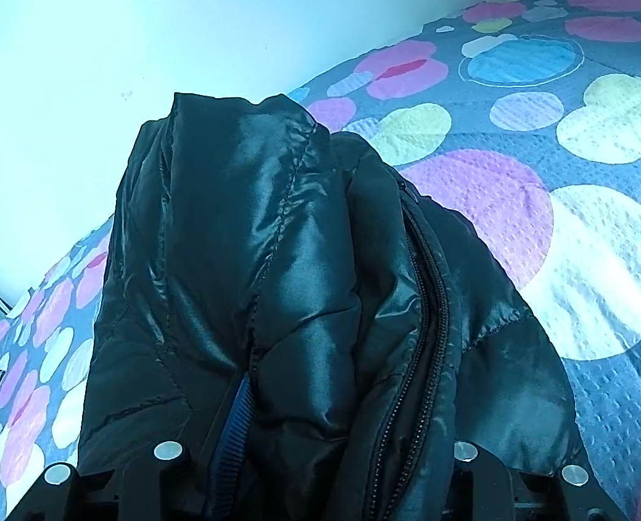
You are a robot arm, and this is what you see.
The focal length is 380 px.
Input: From where this photo was taken, how far away is the surface at x=89, y=93? Roughly is fine.
Output: Approximately 61 centimeters.
Input: Which sits closer to the camera, the surface at x=427, y=507 or the surface at x=204, y=53, in this frame?
Output: The surface at x=427, y=507.
Input: Please tell me the depth of the surface at x=176, y=456 as seen from the camera. Roughly is fine.
Output: Approximately 7 centimeters.
